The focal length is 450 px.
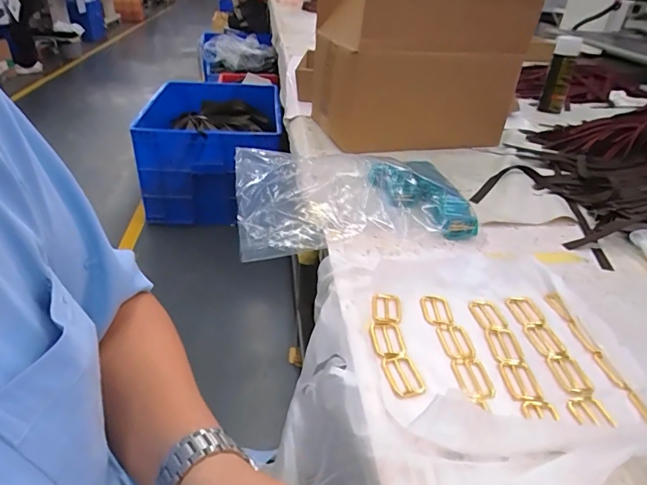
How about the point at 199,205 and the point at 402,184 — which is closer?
the point at 402,184

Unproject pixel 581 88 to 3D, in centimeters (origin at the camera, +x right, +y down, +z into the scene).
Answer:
(78.8, -47.0, 136.6)

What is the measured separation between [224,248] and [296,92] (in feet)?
3.344

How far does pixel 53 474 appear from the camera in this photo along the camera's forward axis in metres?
0.200

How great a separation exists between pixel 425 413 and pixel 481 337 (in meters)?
0.168

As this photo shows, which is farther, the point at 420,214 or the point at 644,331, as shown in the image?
the point at 420,214

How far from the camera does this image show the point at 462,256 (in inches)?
22.95

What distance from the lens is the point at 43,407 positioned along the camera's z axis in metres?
0.195

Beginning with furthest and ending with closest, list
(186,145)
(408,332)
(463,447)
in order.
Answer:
(186,145) > (408,332) > (463,447)

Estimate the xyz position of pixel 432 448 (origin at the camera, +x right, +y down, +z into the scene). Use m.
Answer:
(0.086, 0.162, 0.351)

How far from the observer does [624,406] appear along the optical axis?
1.316 feet

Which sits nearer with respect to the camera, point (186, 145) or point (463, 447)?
point (463, 447)

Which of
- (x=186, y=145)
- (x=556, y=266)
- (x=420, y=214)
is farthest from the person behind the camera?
(x=186, y=145)

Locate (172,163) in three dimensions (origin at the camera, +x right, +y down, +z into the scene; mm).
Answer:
(-681, -355, 2014)

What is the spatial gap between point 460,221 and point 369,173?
0.517 feet

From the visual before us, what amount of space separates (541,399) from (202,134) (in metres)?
1.818

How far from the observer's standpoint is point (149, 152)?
200.5 centimetres

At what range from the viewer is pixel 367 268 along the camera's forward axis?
0.549 meters

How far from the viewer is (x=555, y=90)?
3.949ft

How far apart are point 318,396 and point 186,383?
14.1 centimetres

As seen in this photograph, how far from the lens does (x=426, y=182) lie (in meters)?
0.698

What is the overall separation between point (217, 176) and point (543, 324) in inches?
66.77

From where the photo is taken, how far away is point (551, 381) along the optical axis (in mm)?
424
